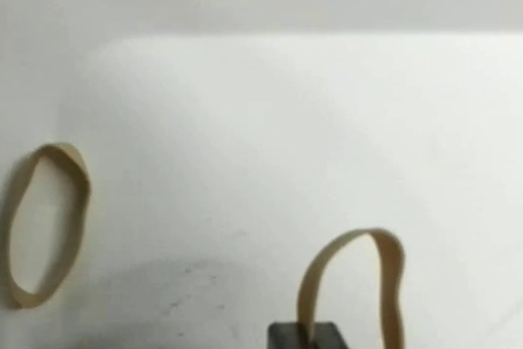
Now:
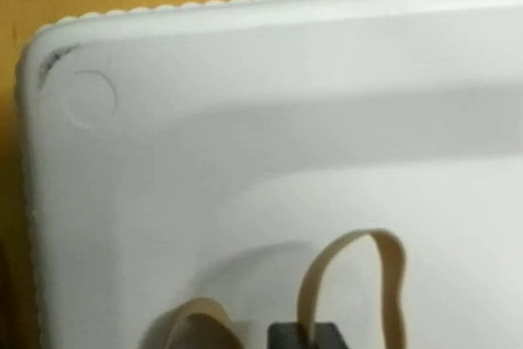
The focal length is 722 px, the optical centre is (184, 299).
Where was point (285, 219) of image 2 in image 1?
[133, 76]
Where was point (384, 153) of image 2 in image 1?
[216, 23]
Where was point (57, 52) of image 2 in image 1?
out of view
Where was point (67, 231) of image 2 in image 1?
out of view
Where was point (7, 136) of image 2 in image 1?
out of view
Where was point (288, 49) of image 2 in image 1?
out of view
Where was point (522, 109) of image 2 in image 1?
out of view
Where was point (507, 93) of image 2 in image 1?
out of view
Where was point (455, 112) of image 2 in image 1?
out of view
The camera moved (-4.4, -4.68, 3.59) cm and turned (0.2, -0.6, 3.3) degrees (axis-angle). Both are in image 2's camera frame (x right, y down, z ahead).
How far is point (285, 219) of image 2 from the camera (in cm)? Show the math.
Match in image 1: (133, 76)
Lens distortion: small
Corrected for the turn = (133, 76) rotated by (-0.2, 0.6, -3.3) degrees = (128, 82)
Shift in x = 128 - 285 = -157 px
Pixels from centre = 128 - 184 = -56 px
Depth = (focal length * move right - pixels from centre * move ahead) / shift = (722 * (-4.4) - (-56) * 3.59) / (-157) = (-3176.8 - (-201.04)) / (-157) = -2975.76 / (-157) = 19.0 cm
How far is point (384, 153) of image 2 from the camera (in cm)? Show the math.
Match in image 1: (216, 23)
Lens distortion: small
Corrected for the turn = (216, 23) rotated by (-0.2, 0.6, -3.3) degrees = (208, 24)
Shift in x = 208 - 384 = -176 px
Pixels from centre = 208 - 184 = 24 px
Depth = (focal length * move right - pixels from centre * move ahead) / shift = (722 * (-4.4) - 24 * 3.59) / (-176) = (-3176.8 - 86.16) / (-176) = -3262.96 / (-176) = 18.5 cm
